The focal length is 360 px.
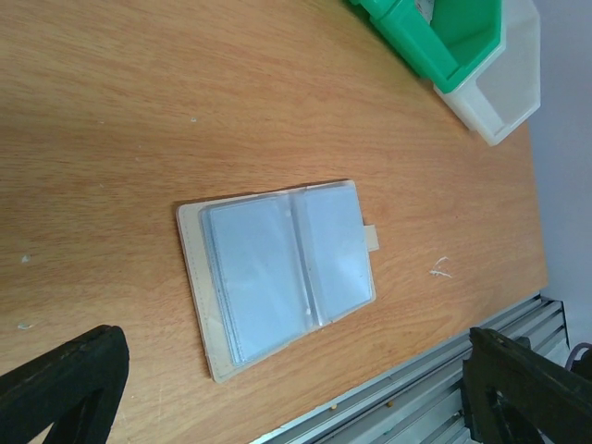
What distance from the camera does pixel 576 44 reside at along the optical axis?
61.6 cm

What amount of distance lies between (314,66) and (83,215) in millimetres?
208

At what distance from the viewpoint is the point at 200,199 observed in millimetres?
217

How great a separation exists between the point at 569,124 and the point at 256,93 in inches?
24.89

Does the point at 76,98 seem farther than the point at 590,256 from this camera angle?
No

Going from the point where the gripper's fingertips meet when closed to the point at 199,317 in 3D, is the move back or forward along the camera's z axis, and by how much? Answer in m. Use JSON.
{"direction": "forward", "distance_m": 0.110}

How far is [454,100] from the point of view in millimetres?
396

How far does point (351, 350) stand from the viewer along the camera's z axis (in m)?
0.288

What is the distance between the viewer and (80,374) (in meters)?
0.075

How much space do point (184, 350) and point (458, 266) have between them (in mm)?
332

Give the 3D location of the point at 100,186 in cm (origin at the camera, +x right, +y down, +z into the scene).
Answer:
(-9.7, -1.7, 18.1)

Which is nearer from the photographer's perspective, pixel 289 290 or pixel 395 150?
pixel 289 290

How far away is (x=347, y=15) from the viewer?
328mm

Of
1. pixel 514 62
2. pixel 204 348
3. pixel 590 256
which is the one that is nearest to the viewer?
pixel 204 348

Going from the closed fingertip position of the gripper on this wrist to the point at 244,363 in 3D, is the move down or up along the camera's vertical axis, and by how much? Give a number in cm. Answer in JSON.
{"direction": "down", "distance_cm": 5.3}

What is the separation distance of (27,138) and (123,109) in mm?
47

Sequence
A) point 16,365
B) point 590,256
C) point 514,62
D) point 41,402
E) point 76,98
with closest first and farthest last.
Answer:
point 41,402
point 16,365
point 76,98
point 514,62
point 590,256

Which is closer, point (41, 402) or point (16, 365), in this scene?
point (41, 402)

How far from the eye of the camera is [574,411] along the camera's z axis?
0.058 metres

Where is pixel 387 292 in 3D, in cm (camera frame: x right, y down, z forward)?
(8.5, 6.6, 32.5)

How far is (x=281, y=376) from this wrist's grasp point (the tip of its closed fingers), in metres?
0.163

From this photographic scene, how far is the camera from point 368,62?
1.123 ft

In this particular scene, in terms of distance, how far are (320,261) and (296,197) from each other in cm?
4.9

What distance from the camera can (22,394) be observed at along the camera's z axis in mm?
61

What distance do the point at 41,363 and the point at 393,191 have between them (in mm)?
317

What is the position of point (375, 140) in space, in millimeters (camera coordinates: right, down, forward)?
(76, -74, 336)

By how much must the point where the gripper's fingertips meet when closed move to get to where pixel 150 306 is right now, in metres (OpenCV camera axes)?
(-0.076, 0.012, 0.096)
